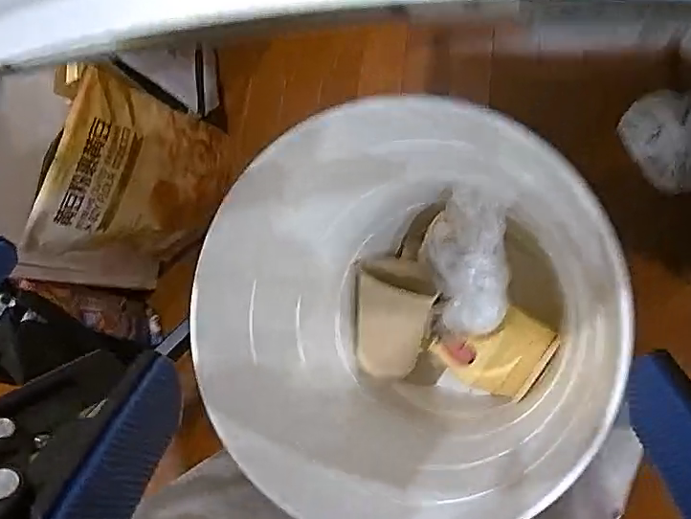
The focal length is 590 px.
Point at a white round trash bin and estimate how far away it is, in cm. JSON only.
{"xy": [266, 374], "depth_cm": 41.2}
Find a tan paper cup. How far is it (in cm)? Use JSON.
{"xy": [390, 315], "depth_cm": 49.3}
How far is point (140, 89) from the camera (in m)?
0.784
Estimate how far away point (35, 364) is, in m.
0.731
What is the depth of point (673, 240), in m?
0.753
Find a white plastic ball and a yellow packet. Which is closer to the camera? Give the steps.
White plastic ball: at (673, 139), depth ≈ 73.3 cm
Yellow packet: at (509, 354), depth ≈ 48.0 cm
Compare the depths: 48.0 < 73.3
Closer to the camera: yellow packet
